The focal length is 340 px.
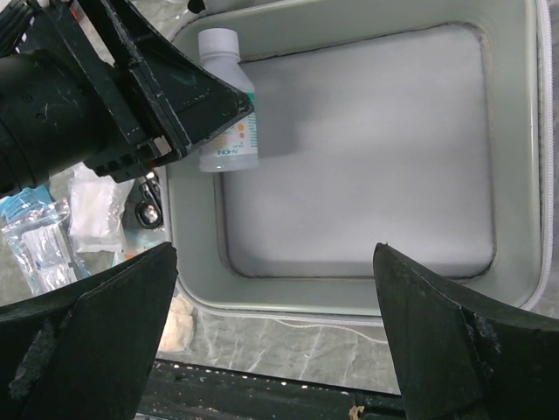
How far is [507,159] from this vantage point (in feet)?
0.78

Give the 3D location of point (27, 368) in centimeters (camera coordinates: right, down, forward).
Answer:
(-4.9, 3.0, 6.5)

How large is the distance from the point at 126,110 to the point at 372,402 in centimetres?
30.8

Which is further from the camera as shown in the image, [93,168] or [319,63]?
[319,63]

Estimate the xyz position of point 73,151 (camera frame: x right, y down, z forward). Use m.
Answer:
(-0.107, -0.028, 0.171)

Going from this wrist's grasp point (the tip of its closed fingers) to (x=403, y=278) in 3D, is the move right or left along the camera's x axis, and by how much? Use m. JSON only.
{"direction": "right", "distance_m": 0.043}

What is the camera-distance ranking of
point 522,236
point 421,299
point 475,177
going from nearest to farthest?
point 421,299, point 522,236, point 475,177

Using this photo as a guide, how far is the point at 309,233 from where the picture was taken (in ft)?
1.02

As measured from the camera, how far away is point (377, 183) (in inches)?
11.50

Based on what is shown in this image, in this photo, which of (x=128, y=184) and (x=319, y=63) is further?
(x=128, y=184)

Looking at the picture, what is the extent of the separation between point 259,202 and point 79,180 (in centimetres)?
21.2

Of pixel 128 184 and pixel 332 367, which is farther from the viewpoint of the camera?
pixel 128 184

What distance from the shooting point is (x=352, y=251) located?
0.985 feet

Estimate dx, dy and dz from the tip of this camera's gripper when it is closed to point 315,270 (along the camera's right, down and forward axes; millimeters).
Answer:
(32, 38, 163)

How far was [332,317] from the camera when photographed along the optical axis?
0.23 metres

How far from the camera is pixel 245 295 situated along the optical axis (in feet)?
0.89

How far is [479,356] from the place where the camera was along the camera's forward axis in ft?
0.22

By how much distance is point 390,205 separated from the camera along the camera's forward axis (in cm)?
28.9

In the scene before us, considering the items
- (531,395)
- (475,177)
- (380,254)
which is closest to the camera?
(531,395)

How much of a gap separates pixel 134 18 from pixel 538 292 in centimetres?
26.6

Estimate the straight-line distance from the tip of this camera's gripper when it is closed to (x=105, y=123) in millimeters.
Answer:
111

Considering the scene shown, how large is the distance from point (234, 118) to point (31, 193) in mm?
317

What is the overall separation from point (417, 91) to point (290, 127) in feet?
0.37

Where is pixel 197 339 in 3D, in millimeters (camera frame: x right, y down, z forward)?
(-93, 138, 359)

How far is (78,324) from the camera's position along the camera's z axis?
0.08 meters

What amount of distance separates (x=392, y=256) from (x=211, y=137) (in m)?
0.14

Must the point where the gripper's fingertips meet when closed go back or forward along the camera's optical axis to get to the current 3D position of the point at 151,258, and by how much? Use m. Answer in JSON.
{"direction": "back", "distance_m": 0.026}
